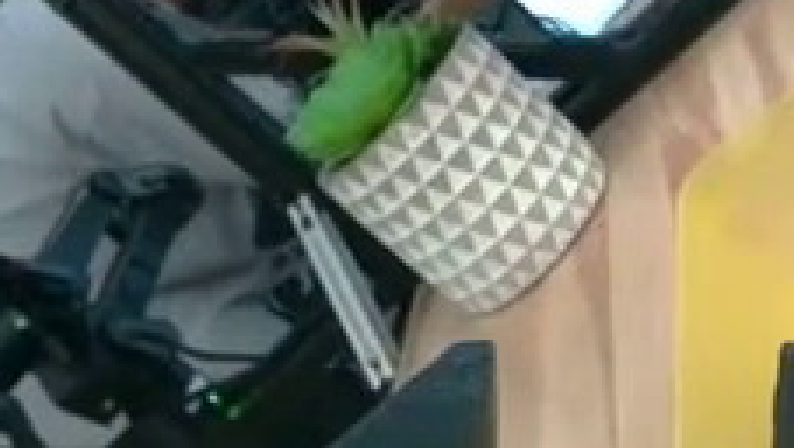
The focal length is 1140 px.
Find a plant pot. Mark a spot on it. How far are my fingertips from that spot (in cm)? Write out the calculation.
Where the fingertips would meet: pixel (657, 407), depth ≈ 10.9 cm
Plant pot: pixel (470, 190), depth ≈ 63.9 cm
Ahead = object depth - fingertip depth = 63.9 - 10.9 = 53.0 cm
Right of the fingertips ≈ -5.3 cm
Down from the fingertips ≈ -3.1 cm
Straight-line distance = sqrt(ahead^2 + right^2 + down^2) = sqrt(53.0^2 + (-5.3)^2 + (-3.1)^2) = 53.4 cm
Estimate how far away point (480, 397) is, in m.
0.093
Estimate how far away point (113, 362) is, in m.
0.864
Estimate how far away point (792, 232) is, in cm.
43.7
